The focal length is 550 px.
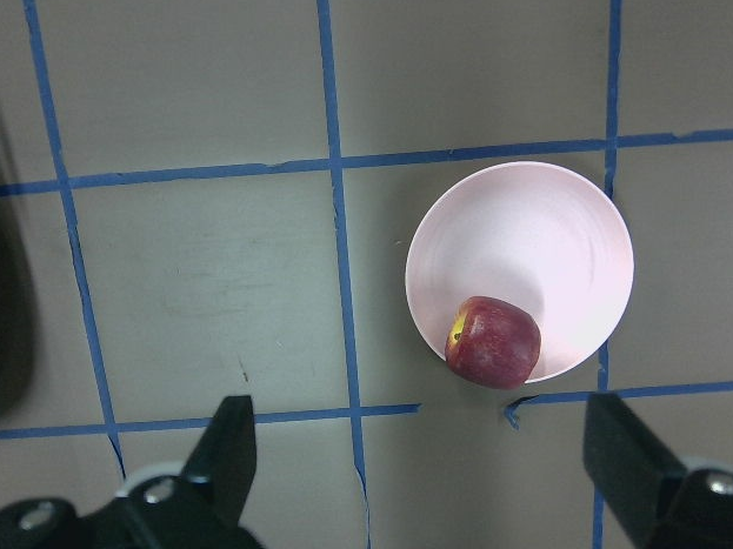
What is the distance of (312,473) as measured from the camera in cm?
53.9

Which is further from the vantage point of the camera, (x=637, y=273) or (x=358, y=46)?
(x=637, y=273)

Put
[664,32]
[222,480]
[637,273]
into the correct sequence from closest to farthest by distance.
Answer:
[222,480]
[664,32]
[637,273]

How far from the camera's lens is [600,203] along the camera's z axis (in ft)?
1.479

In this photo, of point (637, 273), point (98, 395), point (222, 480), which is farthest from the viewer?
point (98, 395)

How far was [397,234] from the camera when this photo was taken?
19.04 inches

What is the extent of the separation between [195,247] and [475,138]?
0.260m

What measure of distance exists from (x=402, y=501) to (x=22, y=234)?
430mm

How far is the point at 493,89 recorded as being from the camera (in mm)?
454

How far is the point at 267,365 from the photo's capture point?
513 mm

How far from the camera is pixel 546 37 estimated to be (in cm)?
44.4

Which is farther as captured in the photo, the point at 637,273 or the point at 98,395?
the point at 98,395

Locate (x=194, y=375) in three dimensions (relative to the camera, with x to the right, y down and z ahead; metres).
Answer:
(-0.160, 0.094, 0.516)

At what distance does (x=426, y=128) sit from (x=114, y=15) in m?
0.267

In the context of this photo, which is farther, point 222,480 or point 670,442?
point 670,442

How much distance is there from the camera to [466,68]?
1.479ft

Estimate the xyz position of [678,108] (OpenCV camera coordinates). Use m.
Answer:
(0.262, -0.140, 0.456)

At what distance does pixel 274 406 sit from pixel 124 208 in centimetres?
22.3

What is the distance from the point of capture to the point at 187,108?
46.0cm

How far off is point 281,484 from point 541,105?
0.426 metres

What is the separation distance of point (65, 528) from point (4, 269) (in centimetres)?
48.4

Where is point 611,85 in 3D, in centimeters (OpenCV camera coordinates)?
(20.3, -15.8, 45.2)

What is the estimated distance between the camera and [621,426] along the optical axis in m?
0.123
